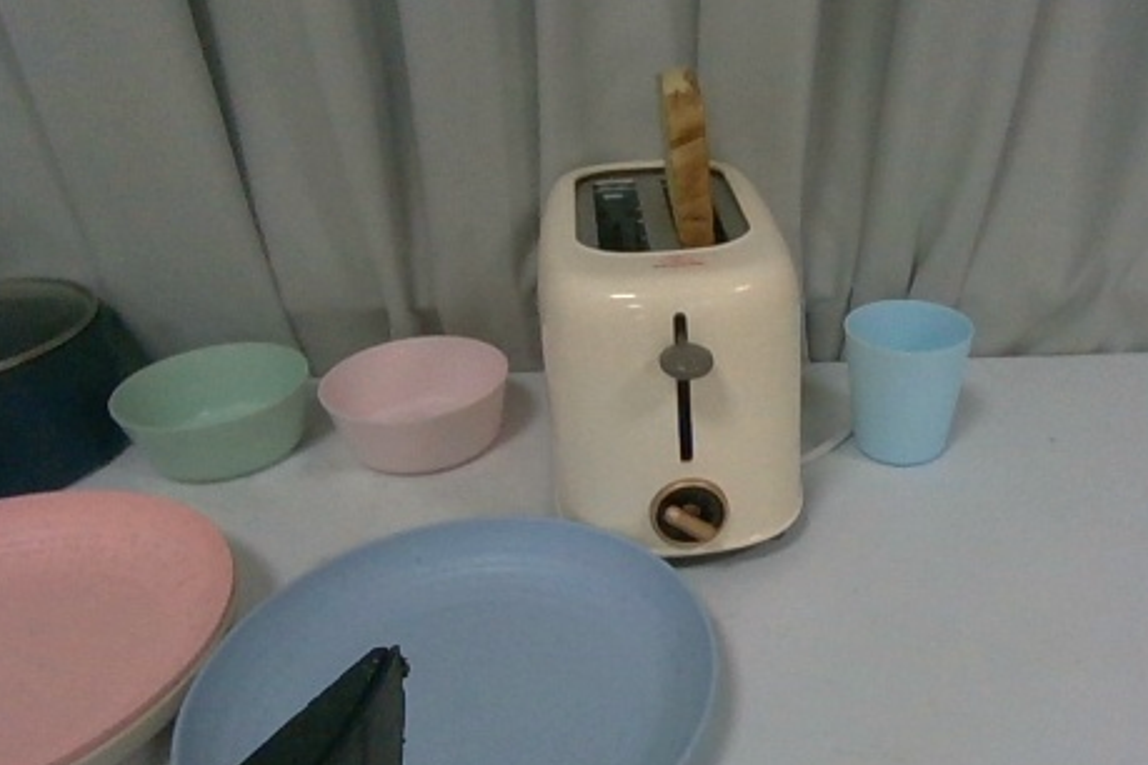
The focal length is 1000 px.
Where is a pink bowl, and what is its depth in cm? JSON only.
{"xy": [431, 381], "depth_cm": 68.3}
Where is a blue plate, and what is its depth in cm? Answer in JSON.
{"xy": [558, 648], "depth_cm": 47.7}
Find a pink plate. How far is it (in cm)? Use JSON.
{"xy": [53, 616], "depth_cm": 50.5}
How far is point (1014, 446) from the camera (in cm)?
63.7
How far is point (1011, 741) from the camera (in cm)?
43.1
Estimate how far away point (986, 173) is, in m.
0.634
